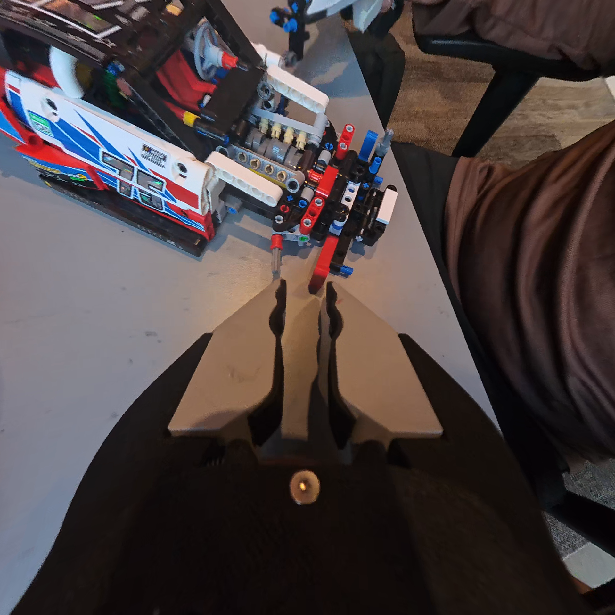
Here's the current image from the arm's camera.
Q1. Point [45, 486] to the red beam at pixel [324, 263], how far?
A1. about 17.4 centimeters

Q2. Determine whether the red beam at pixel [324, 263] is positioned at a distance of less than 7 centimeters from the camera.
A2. no

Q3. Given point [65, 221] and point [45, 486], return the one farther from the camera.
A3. point [65, 221]

